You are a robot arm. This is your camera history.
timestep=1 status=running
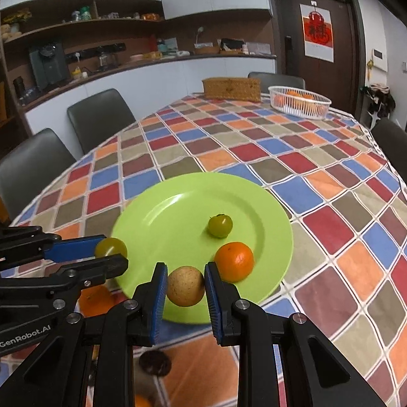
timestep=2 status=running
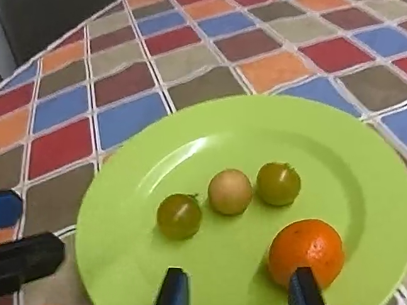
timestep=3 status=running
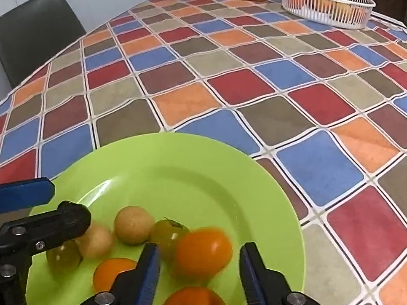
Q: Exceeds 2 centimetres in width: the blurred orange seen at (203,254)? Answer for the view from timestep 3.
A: Yes.
